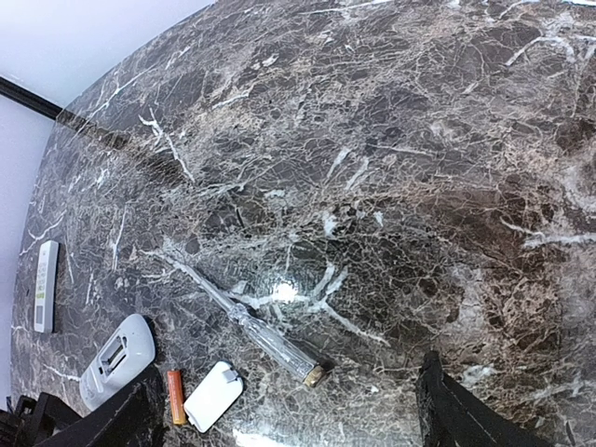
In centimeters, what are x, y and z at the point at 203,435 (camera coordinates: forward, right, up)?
(19.5, -6.3, -15.6)

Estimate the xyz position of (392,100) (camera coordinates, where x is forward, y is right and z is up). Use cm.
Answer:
(19.1, 6.8, 8.1)

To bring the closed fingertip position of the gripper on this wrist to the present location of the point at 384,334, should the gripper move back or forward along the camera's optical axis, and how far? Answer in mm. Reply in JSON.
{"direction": "forward", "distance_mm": 65}

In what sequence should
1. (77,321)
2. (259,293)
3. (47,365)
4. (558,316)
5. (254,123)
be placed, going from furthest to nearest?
(47,365) → (77,321) → (254,123) → (259,293) → (558,316)

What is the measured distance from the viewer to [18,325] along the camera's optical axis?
457mm

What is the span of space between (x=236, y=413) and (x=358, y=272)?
0.413 feet

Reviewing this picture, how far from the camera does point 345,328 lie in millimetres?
170

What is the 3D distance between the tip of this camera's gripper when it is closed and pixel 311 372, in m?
0.074

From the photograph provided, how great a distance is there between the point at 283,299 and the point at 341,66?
172mm

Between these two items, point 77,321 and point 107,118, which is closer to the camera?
point 77,321

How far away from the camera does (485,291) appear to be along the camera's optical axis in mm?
138

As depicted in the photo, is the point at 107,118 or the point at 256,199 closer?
the point at 256,199

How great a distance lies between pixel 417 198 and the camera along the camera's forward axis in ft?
0.552

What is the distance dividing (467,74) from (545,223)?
105mm

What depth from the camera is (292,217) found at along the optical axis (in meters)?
0.205

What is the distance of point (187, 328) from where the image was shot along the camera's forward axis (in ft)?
0.742

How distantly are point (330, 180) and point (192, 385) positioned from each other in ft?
0.584

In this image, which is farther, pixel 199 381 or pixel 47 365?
pixel 47 365

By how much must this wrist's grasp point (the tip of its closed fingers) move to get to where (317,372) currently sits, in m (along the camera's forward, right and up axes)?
(0.068, 0.015, -0.029)

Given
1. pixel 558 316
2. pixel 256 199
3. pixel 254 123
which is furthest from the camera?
pixel 254 123

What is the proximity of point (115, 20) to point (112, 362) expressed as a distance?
0.509 metres

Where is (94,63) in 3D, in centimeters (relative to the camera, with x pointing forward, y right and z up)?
(49.9, -38.8, 31.9)

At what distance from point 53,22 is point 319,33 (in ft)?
1.663

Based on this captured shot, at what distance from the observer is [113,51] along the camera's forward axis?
47.3 cm

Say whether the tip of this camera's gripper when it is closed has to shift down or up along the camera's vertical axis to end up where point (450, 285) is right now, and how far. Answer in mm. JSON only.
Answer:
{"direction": "up", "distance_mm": 20}

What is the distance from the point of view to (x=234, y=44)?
29.4 cm

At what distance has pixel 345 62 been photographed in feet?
0.714
